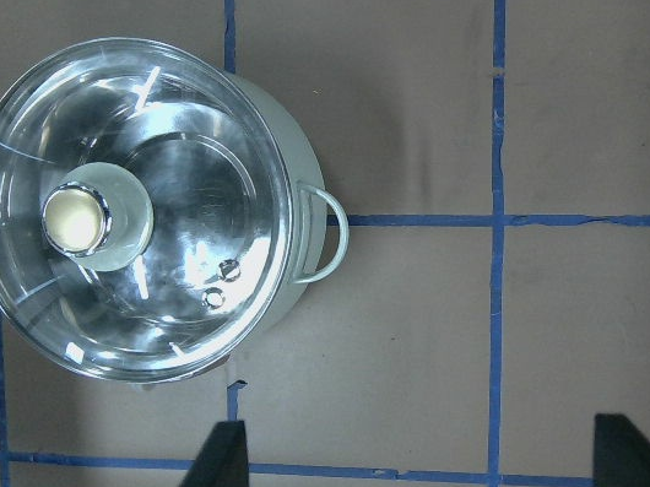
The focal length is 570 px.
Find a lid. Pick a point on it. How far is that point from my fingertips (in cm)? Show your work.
Where the fingertips would meet: pixel (416, 429), depth ≈ 16.0 cm
Lid: pixel (189, 286), depth ≈ 49.4 cm
Forward = object depth - fingertip depth = 49.4 - 16.0 = 33.4 cm
Right of the fingertips ≈ -17.2 cm
Down from the fingertips ≈ -0.4 cm
Total distance = √(forward² + right² + down²) = √(33.4² + (-17.2)² + (-0.4)²) = 37.6 cm
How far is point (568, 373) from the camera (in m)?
0.513
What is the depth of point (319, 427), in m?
0.538
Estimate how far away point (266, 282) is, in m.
0.397
